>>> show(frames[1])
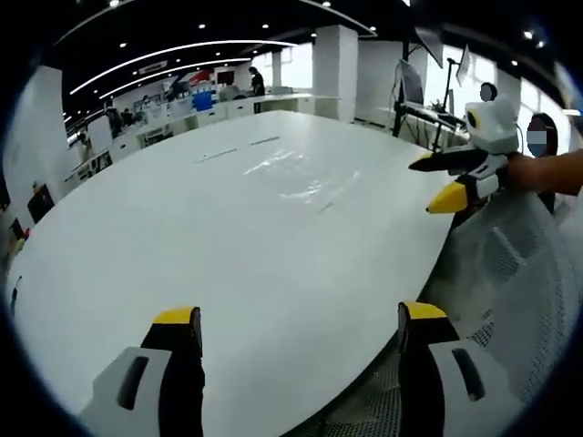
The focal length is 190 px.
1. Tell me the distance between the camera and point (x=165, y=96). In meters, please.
approximately 3.7 m
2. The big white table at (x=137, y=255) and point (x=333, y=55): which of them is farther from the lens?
point (x=333, y=55)
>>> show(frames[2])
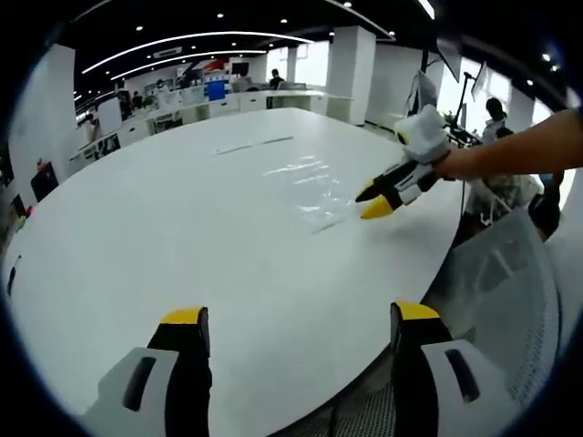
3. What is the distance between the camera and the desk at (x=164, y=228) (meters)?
approximately 0.3 m
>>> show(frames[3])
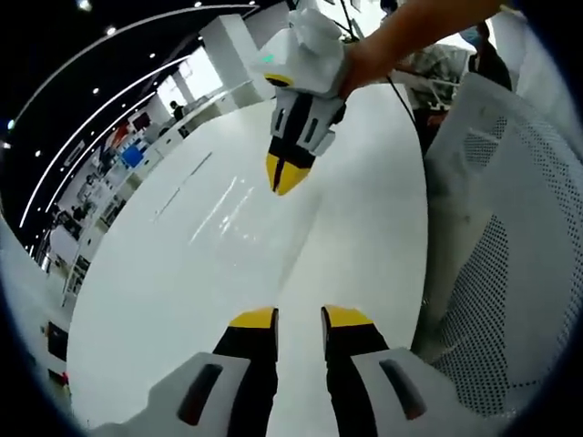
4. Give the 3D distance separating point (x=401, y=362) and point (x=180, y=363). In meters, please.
approximately 0.3 m
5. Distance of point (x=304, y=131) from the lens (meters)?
approximately 0.2 m
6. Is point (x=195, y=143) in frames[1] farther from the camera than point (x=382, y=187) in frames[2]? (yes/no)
yes
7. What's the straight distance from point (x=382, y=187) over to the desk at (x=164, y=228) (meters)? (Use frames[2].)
approximately 0.4 m
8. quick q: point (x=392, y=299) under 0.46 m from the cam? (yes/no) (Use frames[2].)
yes
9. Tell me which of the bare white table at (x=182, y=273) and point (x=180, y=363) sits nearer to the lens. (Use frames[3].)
point (x=180, y=363)
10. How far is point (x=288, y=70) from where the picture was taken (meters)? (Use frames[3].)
approximately 0.1 m
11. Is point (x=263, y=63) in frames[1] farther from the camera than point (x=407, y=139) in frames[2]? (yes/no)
yes
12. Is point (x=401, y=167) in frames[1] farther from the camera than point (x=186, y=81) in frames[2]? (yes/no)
no
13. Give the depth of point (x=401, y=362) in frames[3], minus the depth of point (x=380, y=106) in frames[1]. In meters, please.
-3.7 m
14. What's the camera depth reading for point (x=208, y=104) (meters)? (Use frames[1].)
approximately 2.0 m
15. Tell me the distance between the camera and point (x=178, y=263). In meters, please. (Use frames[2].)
approximately 0.2 m
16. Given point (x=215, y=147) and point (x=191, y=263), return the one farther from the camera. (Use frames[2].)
point (x=215, y=147)
